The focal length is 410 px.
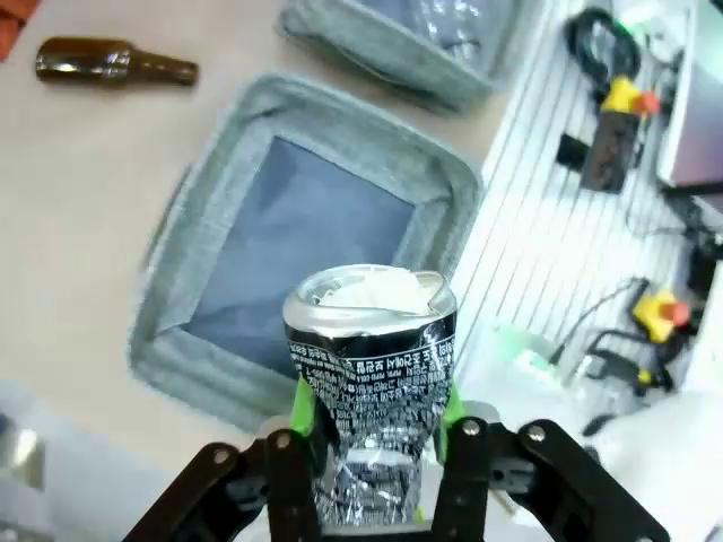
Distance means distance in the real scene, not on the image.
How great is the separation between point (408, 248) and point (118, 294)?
30.0 cm

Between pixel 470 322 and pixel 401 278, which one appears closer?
pixel 401 278

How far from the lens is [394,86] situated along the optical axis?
15.46 inches

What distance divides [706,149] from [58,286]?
1036 millimetres

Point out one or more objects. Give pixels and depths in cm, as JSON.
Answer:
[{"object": "dented black can", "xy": [372, 363], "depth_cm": 11.0}]

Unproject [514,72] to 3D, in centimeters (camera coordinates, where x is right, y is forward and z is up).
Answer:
(14.0, 32.5, 18.7)

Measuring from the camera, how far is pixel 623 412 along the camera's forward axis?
631 millimetres

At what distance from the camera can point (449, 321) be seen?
0.373ft

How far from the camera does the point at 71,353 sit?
0.363 meters

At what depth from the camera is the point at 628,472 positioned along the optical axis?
0.921 ft

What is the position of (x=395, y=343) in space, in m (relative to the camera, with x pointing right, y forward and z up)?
(0.009, 0.109, -0.018)

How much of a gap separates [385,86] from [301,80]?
4.66 inches

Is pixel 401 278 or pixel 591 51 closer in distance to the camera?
pixel 401 278

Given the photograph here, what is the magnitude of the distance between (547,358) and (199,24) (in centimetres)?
64.9

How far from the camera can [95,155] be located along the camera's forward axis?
0.350 m

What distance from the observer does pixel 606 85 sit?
571 mm

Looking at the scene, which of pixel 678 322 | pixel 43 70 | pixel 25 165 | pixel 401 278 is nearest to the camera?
pixel 401 278

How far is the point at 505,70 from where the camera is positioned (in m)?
0.328
